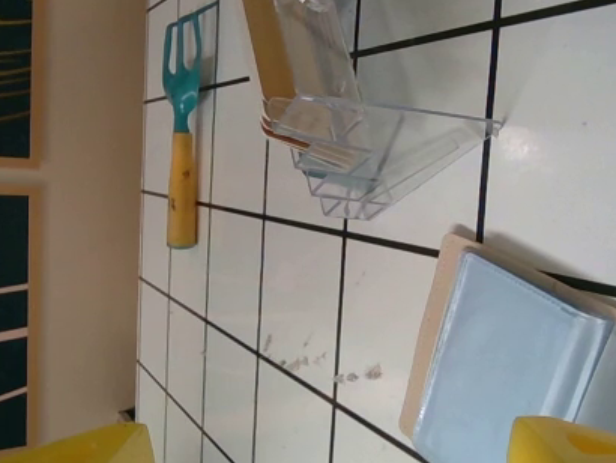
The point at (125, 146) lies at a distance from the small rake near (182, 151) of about 0.250 metres.
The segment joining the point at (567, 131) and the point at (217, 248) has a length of 0.332 metres.
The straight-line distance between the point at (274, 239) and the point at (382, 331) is 0.127 metres.
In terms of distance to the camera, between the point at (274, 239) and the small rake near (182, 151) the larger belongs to the small rake near (182, 151).
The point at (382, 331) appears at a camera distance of 0.310 metres.
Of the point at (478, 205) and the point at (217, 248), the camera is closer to the point at (478, 205).
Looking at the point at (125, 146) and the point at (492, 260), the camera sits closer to the point at (492, 260).
